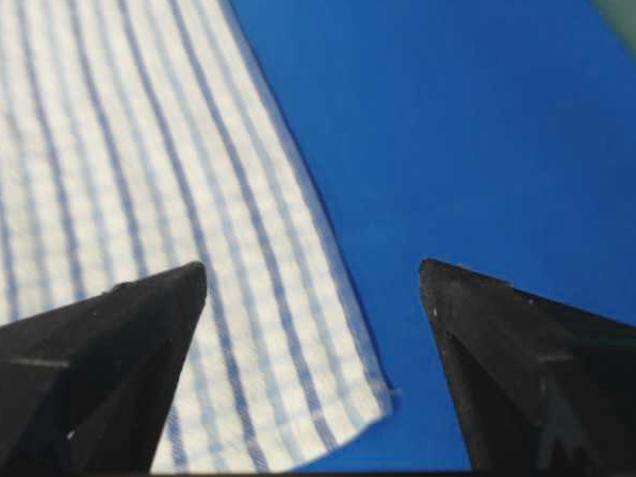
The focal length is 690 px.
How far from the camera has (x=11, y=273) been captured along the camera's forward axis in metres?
0.299

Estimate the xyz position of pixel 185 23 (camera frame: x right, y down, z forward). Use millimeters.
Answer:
(-72, -117, 380)

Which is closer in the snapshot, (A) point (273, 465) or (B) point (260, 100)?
(A) point (273, 465)

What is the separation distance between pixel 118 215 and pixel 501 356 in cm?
24.4

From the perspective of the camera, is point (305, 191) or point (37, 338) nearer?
point (37, 338)

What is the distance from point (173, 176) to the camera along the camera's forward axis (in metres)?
0.328

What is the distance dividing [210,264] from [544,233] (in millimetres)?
152

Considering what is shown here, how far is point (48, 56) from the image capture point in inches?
14.34

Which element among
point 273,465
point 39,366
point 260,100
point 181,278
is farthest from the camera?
point 260,100

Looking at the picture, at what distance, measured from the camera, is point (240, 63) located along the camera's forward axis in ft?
1.194

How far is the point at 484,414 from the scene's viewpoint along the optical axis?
0.128 metres

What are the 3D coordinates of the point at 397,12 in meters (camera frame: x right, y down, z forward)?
(0.045, -0.128, 0.393)

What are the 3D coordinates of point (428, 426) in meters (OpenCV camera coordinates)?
(0.044, 0.074, 0.272)

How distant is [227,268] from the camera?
0.305 metres

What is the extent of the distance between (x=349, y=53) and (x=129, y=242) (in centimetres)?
15.8

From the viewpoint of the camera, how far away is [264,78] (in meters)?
0.363

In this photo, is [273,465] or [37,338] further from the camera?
[273,465]

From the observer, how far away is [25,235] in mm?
309

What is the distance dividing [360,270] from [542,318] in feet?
0.662

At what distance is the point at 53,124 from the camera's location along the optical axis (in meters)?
0.342

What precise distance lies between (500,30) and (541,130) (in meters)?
0.073

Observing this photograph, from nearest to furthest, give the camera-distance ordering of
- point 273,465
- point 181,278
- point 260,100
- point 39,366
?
point 39,366
point 181,278
point 273,465
point 260,100
